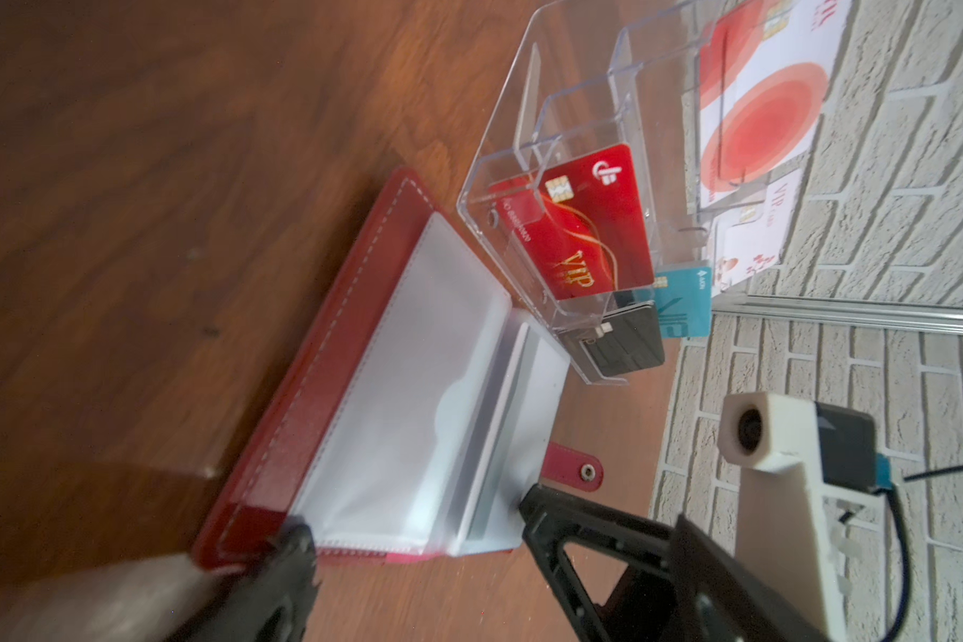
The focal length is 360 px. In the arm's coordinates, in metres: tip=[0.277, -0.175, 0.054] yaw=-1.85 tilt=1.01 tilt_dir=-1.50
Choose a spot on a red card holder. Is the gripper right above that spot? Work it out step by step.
Red card holder: at (262, 487)
Going straight down, the gripper lands at: (400, 498)
Error right in the image ≈ -0.036 m
Error up in the image ≈ 0.021 m
Image right, in the arm's axes = (cos(yaw), sin(yaw)) = (cos(-1.85), sin(-1.85)) = (-0.276, -0.961)
Image up, in the arm's axes = (-sin(yaw), cos(yaw)) = (0.961, -0.276)
Move = error right × image right + error up × image up = -0.036 × (-0.276, -0.961) + 0.021 × (0.961, -0.276) = (0.030, 0.029) m
New position = tip + move = (0.277, -0.175) + (0.030, 0.029) = (0.307, -0.146) m
Length of the move = √(0.030² + 0.029²) = 0.042 m
Lined up (within 0.02 m)? 0.042 ≥ 0.02, so no
